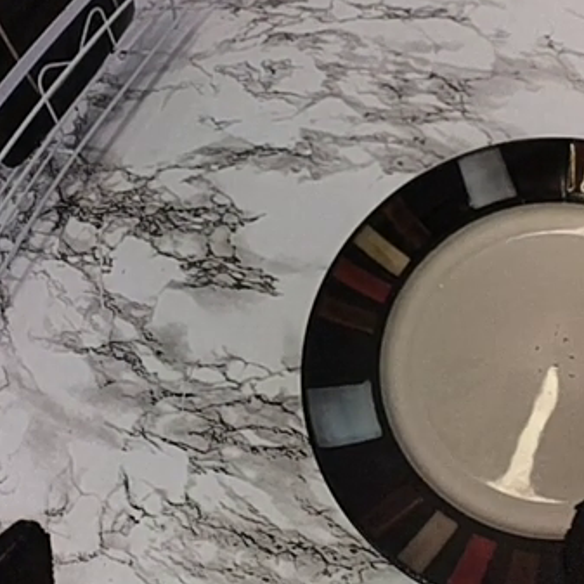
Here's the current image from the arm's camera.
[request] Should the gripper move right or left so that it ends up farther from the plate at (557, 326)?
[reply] Left.
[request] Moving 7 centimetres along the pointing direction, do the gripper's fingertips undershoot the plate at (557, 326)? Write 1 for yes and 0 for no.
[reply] 1
